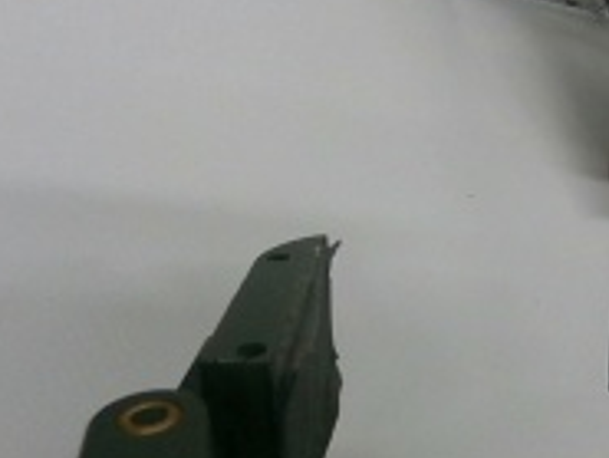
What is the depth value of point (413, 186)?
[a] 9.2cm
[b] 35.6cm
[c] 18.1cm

c

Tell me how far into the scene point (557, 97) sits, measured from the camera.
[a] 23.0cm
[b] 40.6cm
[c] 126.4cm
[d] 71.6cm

a

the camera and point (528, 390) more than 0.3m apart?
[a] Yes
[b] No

b

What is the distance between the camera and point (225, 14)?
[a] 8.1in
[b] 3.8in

a

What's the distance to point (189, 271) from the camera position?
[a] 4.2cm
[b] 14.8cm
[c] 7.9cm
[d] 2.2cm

b

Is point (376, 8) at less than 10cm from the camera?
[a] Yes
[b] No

b

